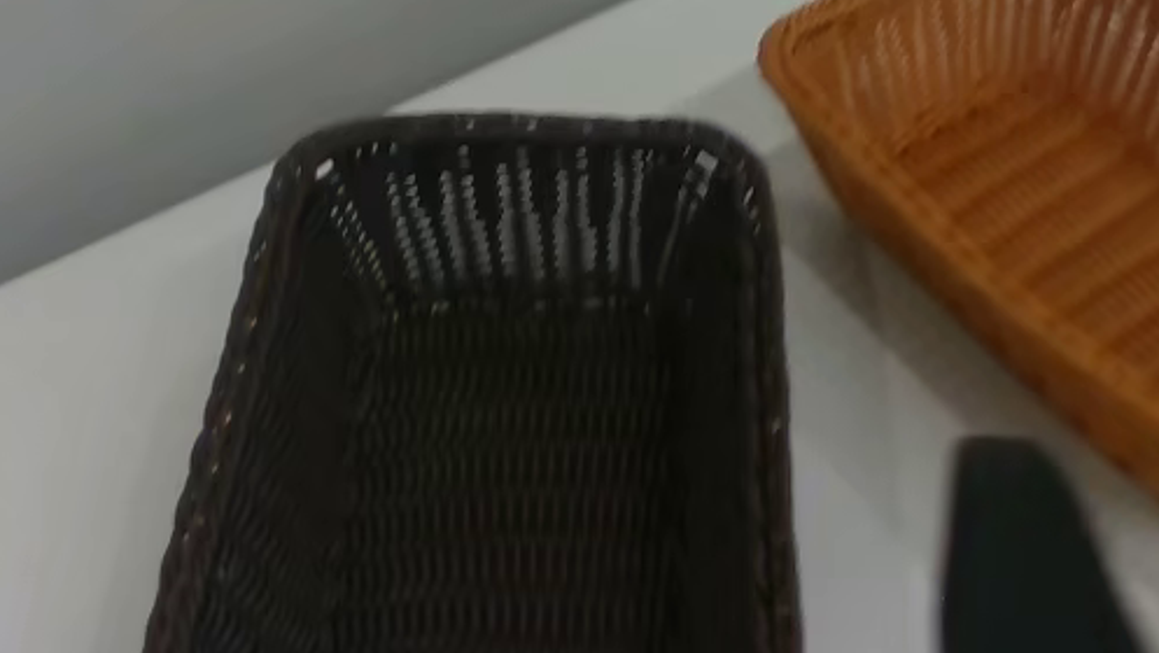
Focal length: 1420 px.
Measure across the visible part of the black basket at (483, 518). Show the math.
Physical span ≈ 20.1 cm
Opposite edges: (199, 440), (787, 440)
Span in the image = 787 − 199 = 588 px
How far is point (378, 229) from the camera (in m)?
0.62
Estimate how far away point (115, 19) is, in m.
0.72
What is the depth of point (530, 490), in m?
0.58
